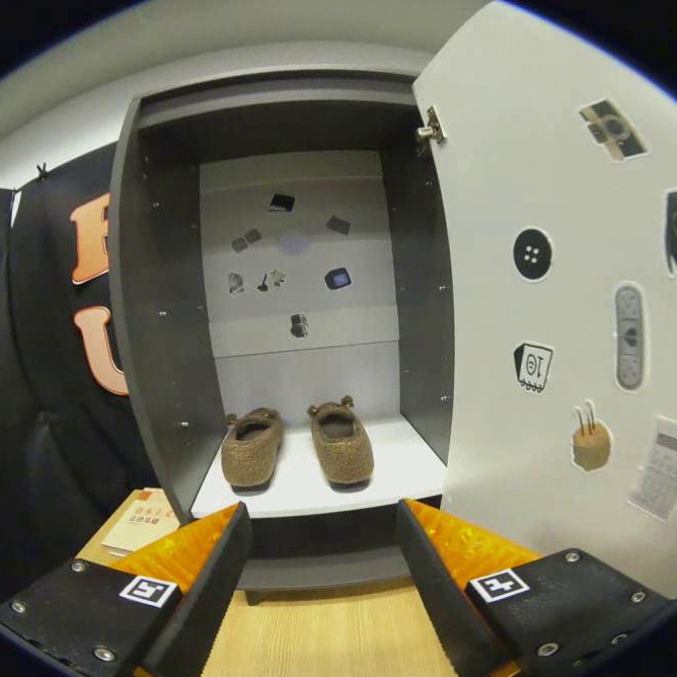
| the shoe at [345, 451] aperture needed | 6.8 cm. |
